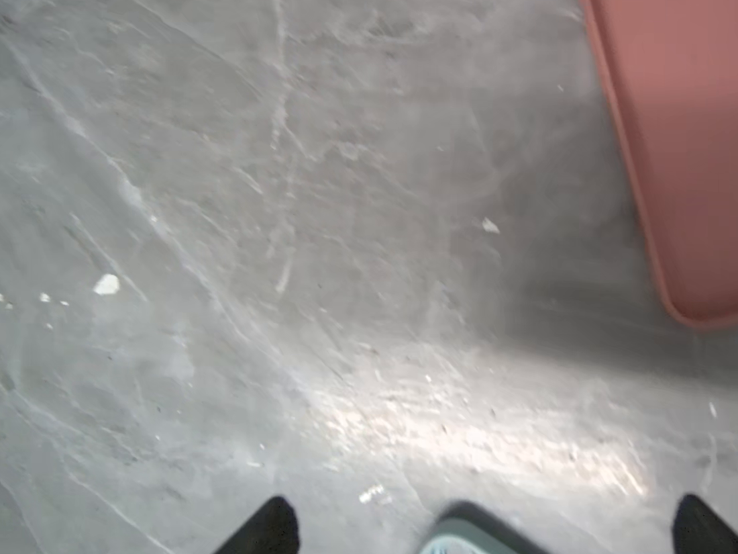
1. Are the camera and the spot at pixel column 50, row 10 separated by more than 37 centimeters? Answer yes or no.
no
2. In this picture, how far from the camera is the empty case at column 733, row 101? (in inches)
Close to 5.0 inches.
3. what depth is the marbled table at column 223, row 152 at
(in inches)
I'd say 8.2 inches.
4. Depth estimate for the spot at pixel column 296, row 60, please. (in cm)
It's about 19.1 centimeters away.
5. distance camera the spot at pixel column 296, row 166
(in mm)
195 millimeters from the camera.
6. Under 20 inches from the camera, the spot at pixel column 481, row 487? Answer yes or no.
yes
